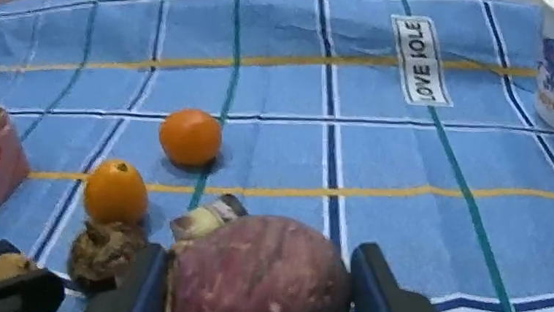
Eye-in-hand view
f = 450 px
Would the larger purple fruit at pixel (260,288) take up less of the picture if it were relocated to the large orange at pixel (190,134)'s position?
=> Yes
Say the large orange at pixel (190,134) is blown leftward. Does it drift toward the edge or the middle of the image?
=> The edge
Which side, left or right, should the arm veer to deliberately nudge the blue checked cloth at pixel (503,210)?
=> Right
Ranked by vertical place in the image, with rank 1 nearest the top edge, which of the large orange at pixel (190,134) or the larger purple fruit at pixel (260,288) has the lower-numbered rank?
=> The large orange
